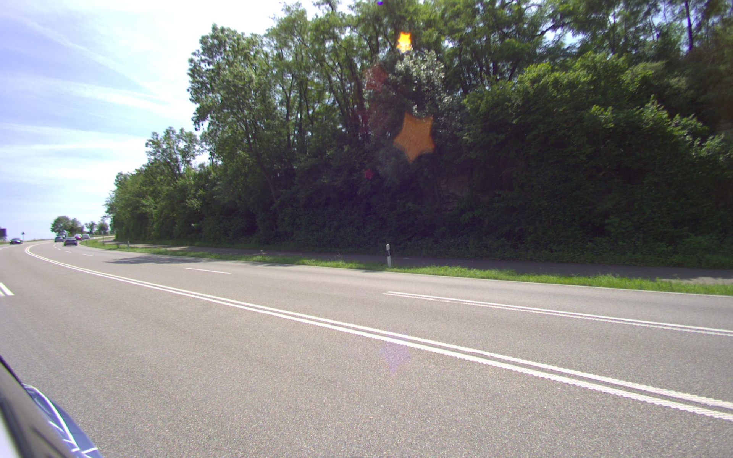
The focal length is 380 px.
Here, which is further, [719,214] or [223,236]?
[223,236]

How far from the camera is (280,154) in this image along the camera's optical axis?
3476 centimetres

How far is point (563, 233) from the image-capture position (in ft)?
57.5

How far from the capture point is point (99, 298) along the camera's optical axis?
953 centimetres

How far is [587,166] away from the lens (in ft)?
55.0

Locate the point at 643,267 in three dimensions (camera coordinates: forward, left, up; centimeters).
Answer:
(1460, -1084, -149)

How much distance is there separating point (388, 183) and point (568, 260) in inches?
393

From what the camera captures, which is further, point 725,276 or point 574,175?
point 574,175

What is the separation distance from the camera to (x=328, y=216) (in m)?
29.1

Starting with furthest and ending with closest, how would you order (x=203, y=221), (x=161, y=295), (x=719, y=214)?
(x=203, y=221), (x=719, y=214), (x=161, y=295)

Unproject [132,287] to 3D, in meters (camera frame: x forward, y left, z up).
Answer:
(11.32, 6.79, -1.73)

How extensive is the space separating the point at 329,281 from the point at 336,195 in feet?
52.8

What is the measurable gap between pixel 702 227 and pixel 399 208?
1435cm

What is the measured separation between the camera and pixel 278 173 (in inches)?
1363

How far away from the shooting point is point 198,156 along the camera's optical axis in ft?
183

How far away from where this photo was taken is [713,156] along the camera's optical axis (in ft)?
47.2

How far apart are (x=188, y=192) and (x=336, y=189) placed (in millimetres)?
30191

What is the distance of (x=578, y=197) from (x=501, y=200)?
136 inches

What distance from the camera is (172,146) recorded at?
49952mm

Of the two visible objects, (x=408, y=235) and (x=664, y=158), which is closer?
(x=664, y=158)

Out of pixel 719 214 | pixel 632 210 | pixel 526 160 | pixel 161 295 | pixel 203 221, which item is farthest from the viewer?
pixel 203 221

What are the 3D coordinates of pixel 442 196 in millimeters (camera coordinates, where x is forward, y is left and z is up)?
(24742, -5291, 1946)

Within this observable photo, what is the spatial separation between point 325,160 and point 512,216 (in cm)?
1372
